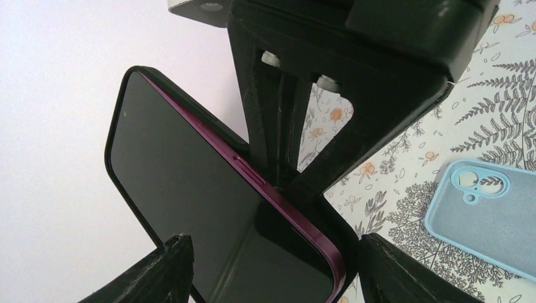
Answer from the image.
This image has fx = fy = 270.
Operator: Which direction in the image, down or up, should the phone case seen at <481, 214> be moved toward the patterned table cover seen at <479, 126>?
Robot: up
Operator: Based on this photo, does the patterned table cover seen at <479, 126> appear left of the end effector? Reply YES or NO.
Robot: NO
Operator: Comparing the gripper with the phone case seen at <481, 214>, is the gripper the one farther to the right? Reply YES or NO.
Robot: NO
